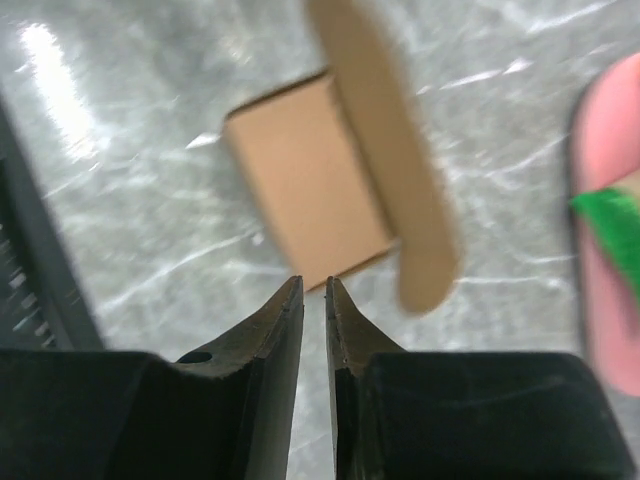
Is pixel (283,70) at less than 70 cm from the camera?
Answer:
Yes
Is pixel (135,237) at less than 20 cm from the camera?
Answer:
No
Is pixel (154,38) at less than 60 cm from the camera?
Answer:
Yes
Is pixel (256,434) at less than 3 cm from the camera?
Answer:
No
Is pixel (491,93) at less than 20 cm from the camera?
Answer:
No
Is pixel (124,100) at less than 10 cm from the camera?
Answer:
No
